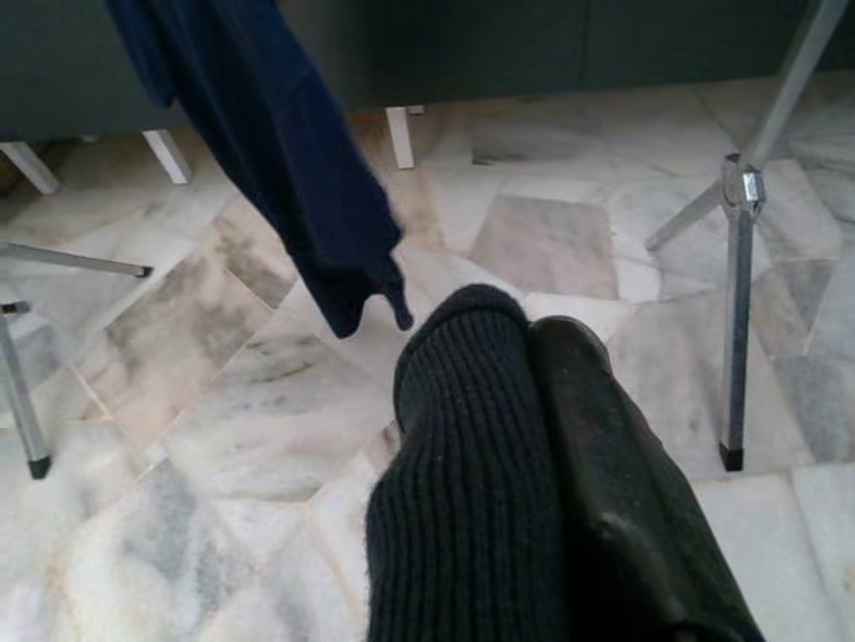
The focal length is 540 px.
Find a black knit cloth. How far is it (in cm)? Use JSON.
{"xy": [468, 462], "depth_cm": 6.0}
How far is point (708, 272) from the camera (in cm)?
93.5
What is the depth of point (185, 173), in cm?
133.8
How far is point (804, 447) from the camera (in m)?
0.74
